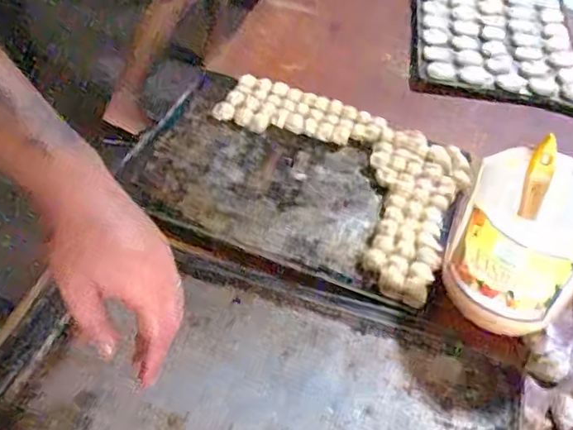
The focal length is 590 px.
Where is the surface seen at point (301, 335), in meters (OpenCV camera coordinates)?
(0.016, 0.124, 0.611)

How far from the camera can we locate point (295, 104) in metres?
0.94

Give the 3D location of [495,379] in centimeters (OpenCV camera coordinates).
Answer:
(20.5, 16.1, 57.2)

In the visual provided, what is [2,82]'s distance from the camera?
0.43m

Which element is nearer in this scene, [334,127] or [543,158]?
[543,158]

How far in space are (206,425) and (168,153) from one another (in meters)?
0.41

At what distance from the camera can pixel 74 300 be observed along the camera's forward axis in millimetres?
431

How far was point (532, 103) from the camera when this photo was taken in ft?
3.33

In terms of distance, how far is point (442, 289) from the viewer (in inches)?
26.72

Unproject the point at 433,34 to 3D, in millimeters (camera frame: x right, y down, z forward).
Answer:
(284, -349, 1131)

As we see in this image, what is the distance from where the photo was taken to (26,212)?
0.42 metres

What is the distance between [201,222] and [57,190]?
1.186ft

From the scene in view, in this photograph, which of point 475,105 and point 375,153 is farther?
point 475,105

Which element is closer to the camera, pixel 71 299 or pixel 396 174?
pixel 71 299

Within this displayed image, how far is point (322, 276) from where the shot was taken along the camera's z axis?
72.4cm

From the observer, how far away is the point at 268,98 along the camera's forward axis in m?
0.93

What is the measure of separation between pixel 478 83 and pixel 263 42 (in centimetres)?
43.9

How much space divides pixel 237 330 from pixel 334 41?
72.1 cm

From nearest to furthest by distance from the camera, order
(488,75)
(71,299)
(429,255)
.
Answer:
(71,299)
(429,255)
(488,75)

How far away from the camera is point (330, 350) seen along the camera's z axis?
60.1 cm

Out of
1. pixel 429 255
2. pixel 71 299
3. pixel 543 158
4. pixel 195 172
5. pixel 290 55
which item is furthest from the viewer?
pixel 290 55

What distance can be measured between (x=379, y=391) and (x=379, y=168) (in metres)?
0.38

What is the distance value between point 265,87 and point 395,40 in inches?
11.75
